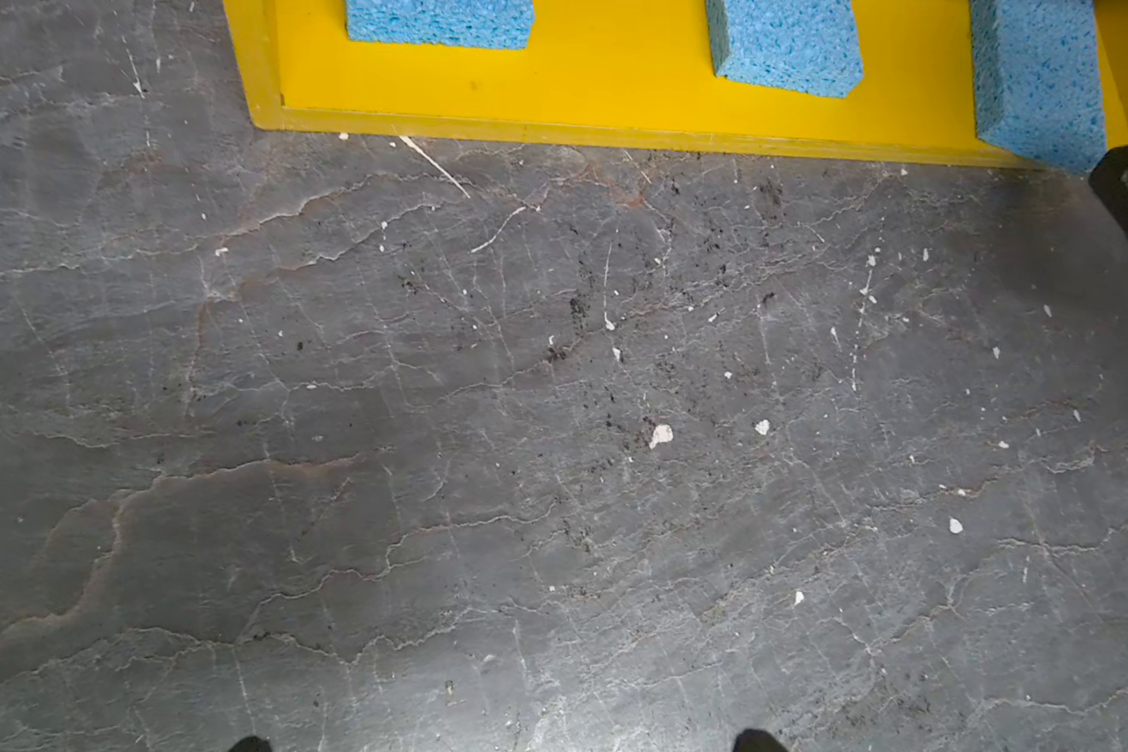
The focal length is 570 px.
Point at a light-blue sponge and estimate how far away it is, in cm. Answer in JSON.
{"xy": [776, 6], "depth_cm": 27.4}
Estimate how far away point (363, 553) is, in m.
0.21
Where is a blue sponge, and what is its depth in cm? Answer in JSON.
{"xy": [412, 2], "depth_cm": 22.5}
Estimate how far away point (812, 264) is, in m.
0.28
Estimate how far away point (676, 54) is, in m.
0.27
